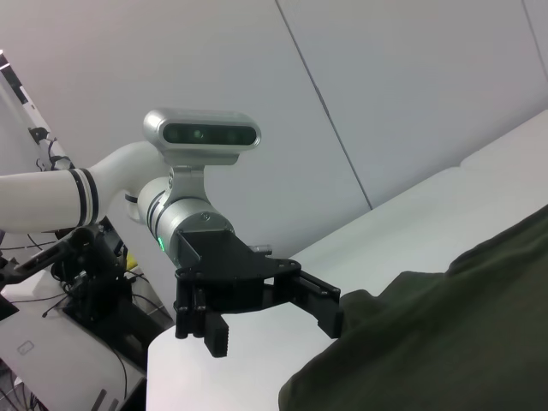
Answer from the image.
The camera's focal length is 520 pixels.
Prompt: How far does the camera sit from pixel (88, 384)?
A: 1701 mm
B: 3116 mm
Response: A

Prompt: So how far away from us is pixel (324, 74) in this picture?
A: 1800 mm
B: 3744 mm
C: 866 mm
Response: C

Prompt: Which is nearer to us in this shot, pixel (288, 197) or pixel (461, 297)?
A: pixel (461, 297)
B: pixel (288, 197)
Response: A

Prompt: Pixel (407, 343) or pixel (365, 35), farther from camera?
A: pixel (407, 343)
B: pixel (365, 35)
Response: B

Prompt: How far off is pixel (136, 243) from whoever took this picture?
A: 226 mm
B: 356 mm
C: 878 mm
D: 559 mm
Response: C

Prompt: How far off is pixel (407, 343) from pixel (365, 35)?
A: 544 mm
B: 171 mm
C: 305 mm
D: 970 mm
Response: A

